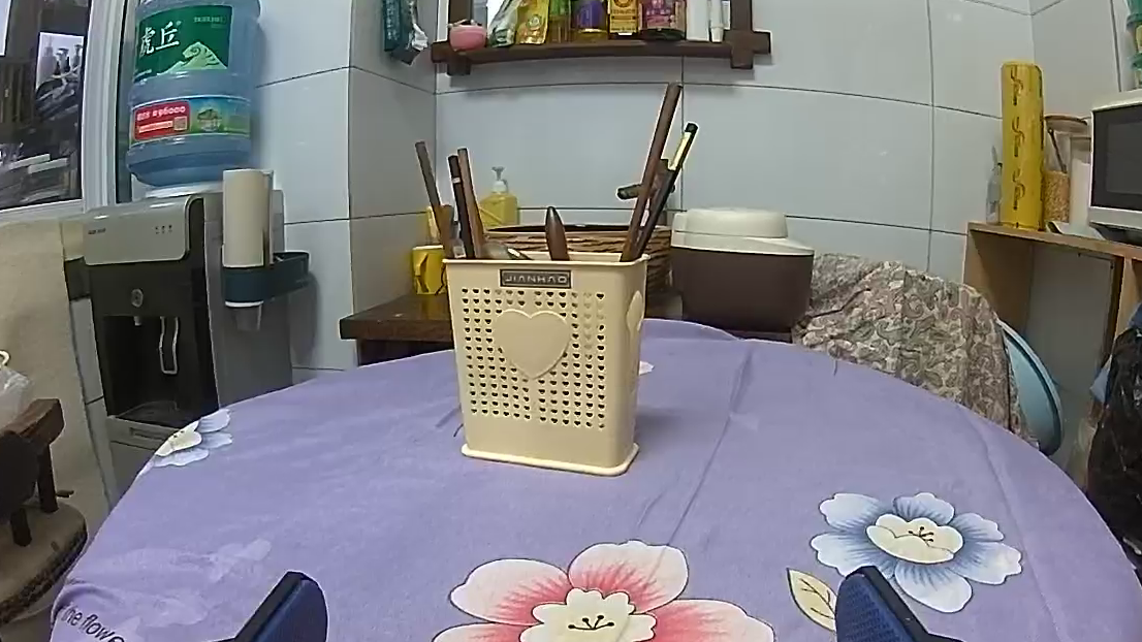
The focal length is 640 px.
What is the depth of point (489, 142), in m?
1.408
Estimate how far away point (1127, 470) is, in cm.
57.9
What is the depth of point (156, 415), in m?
1.004
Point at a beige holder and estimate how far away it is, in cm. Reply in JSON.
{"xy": [543, 334], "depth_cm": 44.2}
